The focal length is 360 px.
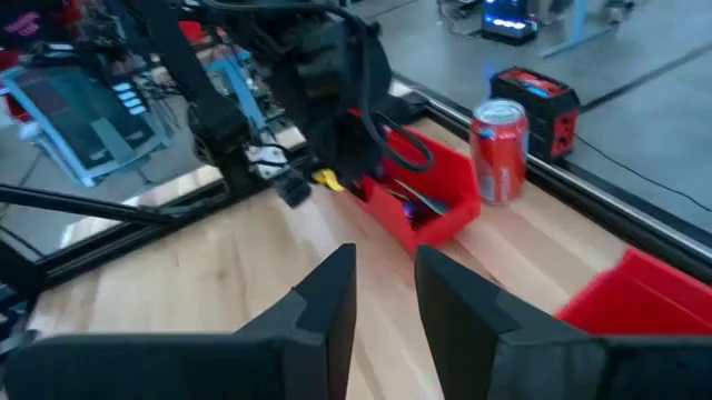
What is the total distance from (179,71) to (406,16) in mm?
4652

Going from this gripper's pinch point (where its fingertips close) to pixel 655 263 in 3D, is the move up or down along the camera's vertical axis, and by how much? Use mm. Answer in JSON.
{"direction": "down", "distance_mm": 30}

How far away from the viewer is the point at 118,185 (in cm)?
272.1

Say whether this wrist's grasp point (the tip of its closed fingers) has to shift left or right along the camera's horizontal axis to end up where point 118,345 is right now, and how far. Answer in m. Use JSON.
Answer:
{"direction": "left", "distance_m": 0.033}

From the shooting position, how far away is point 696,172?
1.648 m

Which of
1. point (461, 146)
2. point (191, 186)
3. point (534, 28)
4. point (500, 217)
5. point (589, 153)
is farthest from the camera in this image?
point (534, 28)

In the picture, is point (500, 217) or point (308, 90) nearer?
point (308, 90)

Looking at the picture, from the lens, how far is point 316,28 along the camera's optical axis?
0.308 metres

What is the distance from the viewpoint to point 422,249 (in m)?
0.101

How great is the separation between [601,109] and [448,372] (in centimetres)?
263.7

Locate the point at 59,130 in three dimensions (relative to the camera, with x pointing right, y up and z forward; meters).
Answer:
(-1.565, 0.356, 1.894)

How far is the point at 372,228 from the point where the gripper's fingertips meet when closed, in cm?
39.8

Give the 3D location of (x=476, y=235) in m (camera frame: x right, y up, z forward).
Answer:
(0.152, -0.047, 0.449)

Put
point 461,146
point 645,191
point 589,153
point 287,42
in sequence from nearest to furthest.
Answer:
1. point 287,42
2. point 461,146
3. point 645,191
4. point 589,153

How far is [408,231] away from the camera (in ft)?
1.356

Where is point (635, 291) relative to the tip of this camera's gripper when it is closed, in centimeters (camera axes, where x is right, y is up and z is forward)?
(20.6, -5.4, 16.6)

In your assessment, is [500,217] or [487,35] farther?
[487,35]

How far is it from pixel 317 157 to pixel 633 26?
3.672 m

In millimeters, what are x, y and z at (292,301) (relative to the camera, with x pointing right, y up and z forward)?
(-12, -20, 68)

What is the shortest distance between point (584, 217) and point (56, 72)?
226.7 centimetres

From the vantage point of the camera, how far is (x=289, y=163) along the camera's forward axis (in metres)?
0.658

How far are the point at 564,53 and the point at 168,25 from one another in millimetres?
3186

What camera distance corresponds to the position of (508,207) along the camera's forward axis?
0.470m

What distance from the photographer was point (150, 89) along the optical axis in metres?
1.945

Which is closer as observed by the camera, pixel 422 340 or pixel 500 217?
pixel 422 340

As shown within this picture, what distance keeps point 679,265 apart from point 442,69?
3.085 m

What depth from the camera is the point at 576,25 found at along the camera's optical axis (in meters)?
2.934
